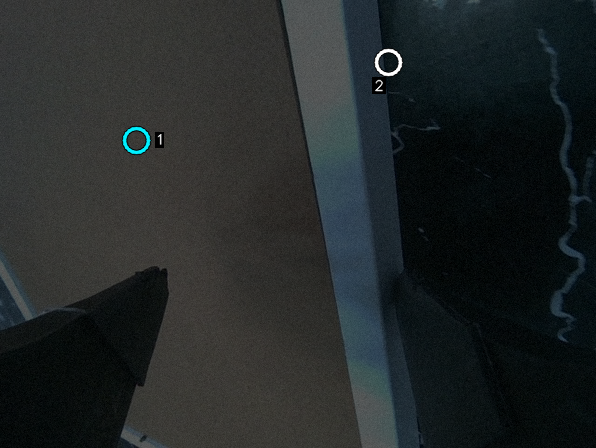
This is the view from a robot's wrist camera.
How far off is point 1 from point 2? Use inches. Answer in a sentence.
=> The distance from point 2 to point 1 is 4.6 in.
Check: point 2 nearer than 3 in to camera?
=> no
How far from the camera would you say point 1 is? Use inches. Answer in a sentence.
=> The distance from the camera to point 1 is 7.3 in.
